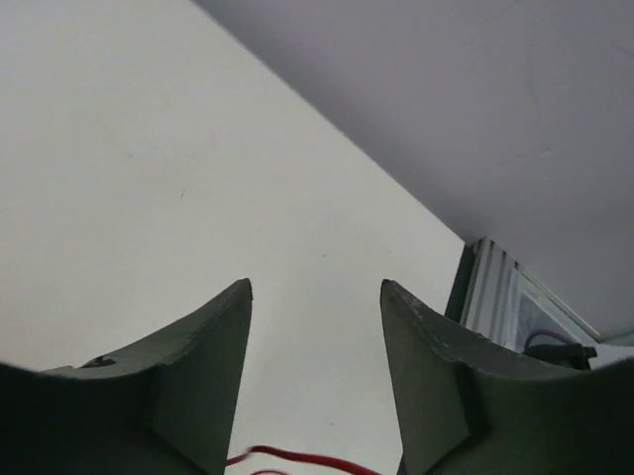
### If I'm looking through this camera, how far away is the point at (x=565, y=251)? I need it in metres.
0.631 metres

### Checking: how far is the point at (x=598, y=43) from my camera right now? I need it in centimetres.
45.6 centimetres

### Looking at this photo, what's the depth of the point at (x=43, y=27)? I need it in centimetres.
42.8 centimetres

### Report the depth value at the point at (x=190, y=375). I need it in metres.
0.081 metres

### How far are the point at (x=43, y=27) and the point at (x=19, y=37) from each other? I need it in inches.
1.3 inches

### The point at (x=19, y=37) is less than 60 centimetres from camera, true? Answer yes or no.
yes

